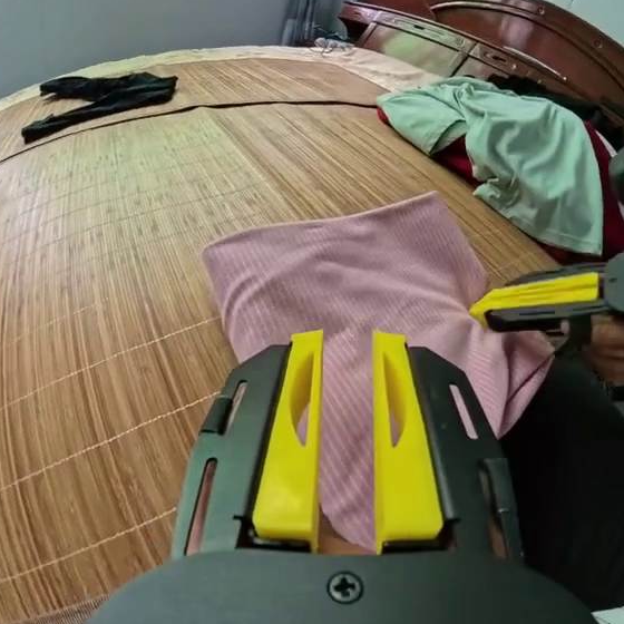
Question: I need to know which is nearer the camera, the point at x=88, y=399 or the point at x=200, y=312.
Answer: the point at x=88, y=399

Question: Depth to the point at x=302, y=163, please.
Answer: about 54.1 cm

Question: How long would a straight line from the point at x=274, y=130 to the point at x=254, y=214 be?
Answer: about 32.0 cm

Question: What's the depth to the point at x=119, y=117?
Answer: about 59.5 cm

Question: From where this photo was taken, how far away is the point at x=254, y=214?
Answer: about 42.3 cm

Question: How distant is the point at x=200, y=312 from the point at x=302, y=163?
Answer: about 36.5 cm

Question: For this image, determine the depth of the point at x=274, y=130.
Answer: about 61.9 cm

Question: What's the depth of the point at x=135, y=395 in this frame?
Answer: about 24.6 cm

